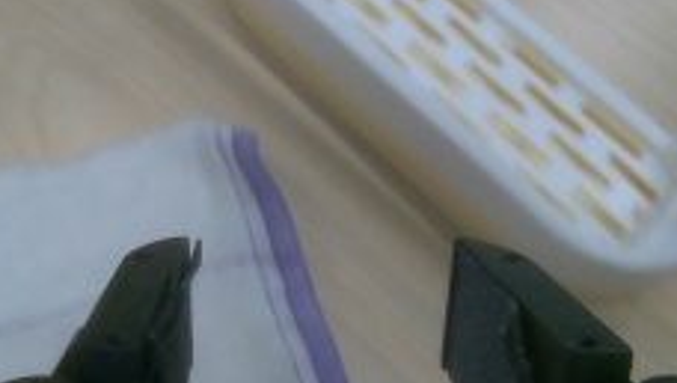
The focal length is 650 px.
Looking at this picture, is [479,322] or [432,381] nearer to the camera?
[479,322]

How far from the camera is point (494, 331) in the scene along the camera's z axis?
87mm

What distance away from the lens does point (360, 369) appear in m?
0.160

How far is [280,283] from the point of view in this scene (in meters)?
0.165

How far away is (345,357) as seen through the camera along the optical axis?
0.160 meters

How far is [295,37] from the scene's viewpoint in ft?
0.624

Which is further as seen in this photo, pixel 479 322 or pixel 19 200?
pixel 19 200

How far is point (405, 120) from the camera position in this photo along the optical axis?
6.98 inches

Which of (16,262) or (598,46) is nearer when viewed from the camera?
(16,262)

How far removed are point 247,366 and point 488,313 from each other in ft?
0.266

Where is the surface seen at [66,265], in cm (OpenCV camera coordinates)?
(-6.8, 1.8, 15.4)

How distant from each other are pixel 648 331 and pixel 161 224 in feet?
0.445

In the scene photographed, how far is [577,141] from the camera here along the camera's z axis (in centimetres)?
19.7

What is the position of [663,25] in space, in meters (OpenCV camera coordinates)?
(0.115, -0.059, 0.251)

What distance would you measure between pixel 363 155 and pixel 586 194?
0.062 metres

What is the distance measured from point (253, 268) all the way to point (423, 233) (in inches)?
1.93

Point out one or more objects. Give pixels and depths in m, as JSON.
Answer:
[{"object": "purple hem", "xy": [301, 319], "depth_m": 0.162}]

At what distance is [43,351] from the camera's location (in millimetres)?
142
